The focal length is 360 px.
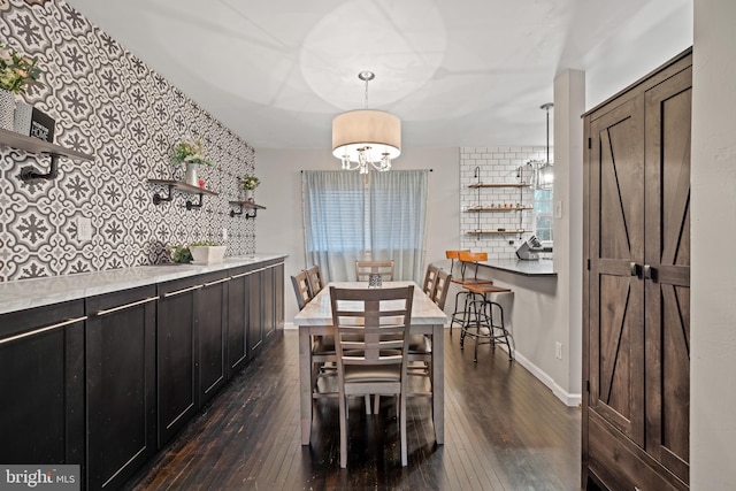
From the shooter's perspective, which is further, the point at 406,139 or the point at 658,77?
the point at 406,139

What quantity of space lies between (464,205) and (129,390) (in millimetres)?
4318

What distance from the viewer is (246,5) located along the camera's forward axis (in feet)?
6.48

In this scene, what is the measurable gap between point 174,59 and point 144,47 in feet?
0.63

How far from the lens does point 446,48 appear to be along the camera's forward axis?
7.91 ft

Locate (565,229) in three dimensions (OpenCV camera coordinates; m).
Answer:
(1.54, -0.13, 2.80)

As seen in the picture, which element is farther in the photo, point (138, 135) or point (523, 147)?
point (523, 147)

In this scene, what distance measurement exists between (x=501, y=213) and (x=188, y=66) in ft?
13.4

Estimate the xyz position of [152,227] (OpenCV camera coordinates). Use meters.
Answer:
(-1.63, -0.14, 2.70)

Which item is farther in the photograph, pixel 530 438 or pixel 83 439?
pixel 530 438

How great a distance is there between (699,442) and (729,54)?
1.15m

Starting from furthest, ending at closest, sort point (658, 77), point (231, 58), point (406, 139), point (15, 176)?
point (406, 139) → point (231, 58) → point (15, 176) → point (658, 77)

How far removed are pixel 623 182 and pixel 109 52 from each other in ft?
9.76

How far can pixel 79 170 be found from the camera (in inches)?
79.4

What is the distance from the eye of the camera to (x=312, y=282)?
3053 millimetres

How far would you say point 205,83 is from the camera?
294 cm

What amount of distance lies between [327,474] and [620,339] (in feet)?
5.11

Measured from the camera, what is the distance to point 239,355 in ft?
10.4

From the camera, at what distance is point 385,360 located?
6.40 ft

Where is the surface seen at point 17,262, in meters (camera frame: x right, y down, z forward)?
(-1.61, 0.08, 1.64)

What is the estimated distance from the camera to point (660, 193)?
134 centimetres

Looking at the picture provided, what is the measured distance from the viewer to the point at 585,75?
285 cm

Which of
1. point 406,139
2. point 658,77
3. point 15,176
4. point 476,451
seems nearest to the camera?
point 658,77
